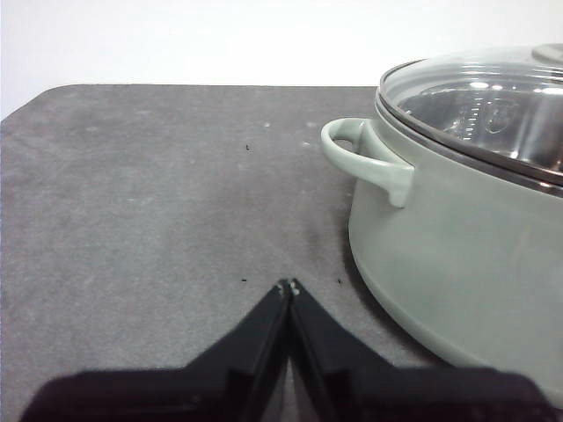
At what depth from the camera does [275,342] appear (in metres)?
0.097

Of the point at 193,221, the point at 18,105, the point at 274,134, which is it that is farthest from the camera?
the point at 18,105

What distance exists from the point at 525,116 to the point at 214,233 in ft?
0.923

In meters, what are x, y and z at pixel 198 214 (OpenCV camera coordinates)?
(-0.085, 0.002, 0.379)

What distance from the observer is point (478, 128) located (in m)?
0.336

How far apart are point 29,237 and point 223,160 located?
214 mm

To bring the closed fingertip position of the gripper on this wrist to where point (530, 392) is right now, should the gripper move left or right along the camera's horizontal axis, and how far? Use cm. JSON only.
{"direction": "right", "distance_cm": 3.1}

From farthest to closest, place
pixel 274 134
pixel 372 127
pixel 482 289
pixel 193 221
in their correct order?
pixel 274 134 > pixel 193 221 > pixel 372 127 > pixel 482 289

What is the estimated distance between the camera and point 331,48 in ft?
2.380

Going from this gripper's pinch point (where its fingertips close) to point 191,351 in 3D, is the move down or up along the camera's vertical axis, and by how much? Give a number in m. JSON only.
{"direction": "down", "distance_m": 0.058}

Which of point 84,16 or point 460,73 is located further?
point 84,16

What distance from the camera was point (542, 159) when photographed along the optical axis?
1.110 feet

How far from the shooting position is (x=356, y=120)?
26.1cm

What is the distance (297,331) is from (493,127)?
31.1 centimetres

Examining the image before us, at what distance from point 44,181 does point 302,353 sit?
426mm

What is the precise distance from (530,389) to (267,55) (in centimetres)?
74.0

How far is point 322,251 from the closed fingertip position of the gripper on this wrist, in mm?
216

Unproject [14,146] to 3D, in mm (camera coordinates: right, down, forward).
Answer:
(-339, -81, 497)

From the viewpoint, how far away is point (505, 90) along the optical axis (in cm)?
32.8

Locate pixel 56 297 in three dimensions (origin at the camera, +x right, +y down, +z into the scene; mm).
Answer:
(-165, 62, 287)

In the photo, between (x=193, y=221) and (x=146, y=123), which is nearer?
(x=193, y=221)

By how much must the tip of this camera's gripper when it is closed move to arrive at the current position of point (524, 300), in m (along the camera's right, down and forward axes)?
(0.106, 0.011, 0.059)

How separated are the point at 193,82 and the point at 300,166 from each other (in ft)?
1.248

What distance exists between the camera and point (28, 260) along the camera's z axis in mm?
319

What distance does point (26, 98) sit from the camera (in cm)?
73.4

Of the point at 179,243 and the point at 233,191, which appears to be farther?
the point at 233,191

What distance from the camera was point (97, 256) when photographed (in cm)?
32.5
